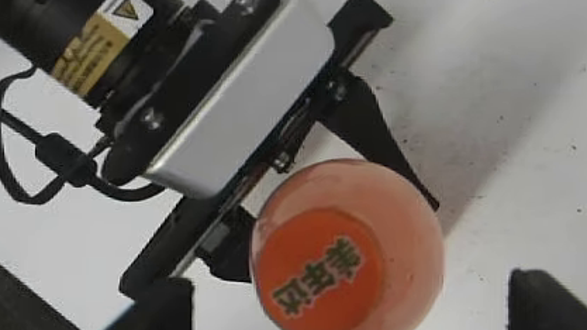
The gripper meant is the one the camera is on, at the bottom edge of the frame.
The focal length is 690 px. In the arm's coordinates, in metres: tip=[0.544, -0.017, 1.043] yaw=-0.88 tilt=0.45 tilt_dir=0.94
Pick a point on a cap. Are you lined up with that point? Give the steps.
Cap: pixel (324, 268)
Going straight down, the gripper lands at: (366, 298)
Offset right in the image ≈ -0.009 m
Offset up in the image ≈ 0.006 m
Image right, in the arm's axes = (cos(yaw), sin(yaw)) = (cos(-0.88), sin(-0.88)) = (0.637, -0.771)
Image up, in the arm's axes = (-sin(yaw), cos(yaw)) = (0.771, 0.637)
Move = offset right * image right + offset up * image up = -0.009 * (0.637, -0.771) + 0.006 * (0.771, 0.637) = (-0.001, 0.011) m
Goal = tip + move = (0.544, -0.017) + (-0.001, 0.011) = (0.543, -0.006) m
Length of the move = sqrt((-0.001)^2 + 0.011^2) = 0.011 m
Lined up (within 0.02 m)? 0.011 < 0.02, so yes
